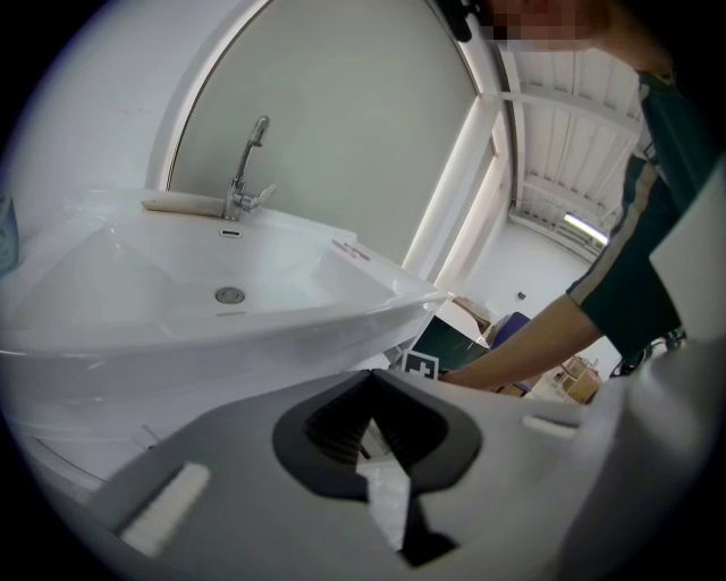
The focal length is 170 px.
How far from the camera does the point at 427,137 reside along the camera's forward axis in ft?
2.780

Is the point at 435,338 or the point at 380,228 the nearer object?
the point at 435,338

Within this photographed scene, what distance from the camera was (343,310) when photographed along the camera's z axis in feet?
0.588

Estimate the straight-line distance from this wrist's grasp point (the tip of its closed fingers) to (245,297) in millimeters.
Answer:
377

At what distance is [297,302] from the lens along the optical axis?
0.419m

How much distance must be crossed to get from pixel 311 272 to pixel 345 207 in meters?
0.441

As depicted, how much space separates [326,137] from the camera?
0.545 metres

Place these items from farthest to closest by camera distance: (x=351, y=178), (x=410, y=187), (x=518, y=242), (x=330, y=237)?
(x=518, y=242) > (x=410, y=187) > (x=351, y=178) > (x=330, y=237)

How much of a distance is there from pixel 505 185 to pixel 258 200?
3.240m

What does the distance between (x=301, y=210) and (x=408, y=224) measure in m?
0.812

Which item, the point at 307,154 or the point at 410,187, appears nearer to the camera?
the point at 307,154

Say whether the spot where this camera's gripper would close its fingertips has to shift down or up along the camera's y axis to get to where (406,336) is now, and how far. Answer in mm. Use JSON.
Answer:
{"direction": "down", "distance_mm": 70}

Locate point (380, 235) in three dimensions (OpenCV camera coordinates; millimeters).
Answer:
(99, -350, 1058)

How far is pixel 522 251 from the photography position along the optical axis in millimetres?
2772

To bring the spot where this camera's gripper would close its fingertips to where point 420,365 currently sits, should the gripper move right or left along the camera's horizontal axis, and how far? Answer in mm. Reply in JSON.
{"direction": "right", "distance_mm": 88}

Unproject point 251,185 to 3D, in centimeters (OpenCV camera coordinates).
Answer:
(-40.2, -37.1, 48.3)

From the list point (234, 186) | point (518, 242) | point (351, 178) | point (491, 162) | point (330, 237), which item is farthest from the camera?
point (518, 242)

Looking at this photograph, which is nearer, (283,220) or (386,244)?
(283,220)

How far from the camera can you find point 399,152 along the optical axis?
80.1cm

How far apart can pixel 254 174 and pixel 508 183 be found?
3.335 m

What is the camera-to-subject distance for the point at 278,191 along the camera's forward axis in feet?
1.825

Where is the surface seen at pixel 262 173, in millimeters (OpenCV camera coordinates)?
(-365, -418, 485)

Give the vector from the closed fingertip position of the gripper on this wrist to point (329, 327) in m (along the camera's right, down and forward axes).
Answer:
(-0.044, -0.016, 0.057)

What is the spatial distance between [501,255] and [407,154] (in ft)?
11.195

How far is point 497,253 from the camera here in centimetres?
305.2

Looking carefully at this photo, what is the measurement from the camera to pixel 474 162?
1094 mm

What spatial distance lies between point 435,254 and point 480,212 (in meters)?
1.125
